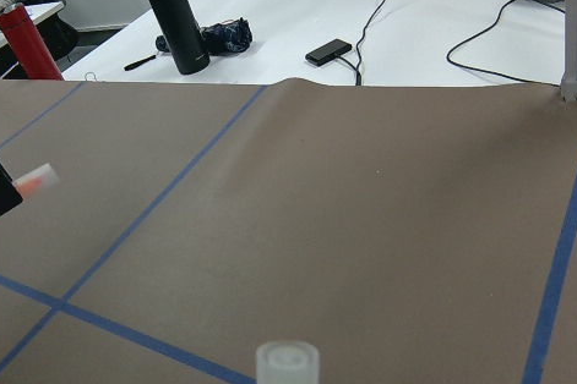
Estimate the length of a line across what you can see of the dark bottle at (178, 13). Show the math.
Real span ≈ 6.7 cm
Opposite edges: (158, 21), (190, 9)
Apparent span = sqrt((190 - 158)^2 + (21 - 9)^2) = 34 px
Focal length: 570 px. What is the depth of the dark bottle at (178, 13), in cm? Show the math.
Depth = focal length * real span / apparent span = 570 * 6.7 / 34 = 112.3 cm
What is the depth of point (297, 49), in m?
1.092
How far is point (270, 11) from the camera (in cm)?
130.5
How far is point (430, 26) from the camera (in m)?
0.993
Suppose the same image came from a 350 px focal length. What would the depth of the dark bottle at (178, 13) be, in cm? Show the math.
Depth = focal length * real span / apparent span = 350 * 6.7 / 34 = 69.0 cm
